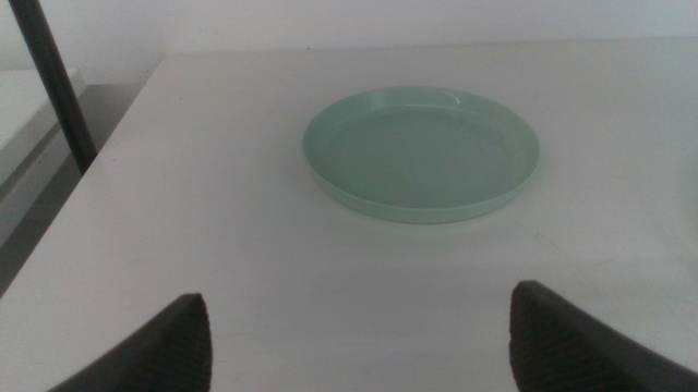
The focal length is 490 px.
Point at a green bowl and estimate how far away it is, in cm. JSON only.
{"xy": [421, 152], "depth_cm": 41.4}
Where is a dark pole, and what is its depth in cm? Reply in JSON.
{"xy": [55, 88], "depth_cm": 38.2}
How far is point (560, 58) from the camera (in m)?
0.57
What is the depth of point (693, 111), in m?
0.46
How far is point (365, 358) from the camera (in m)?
0.26
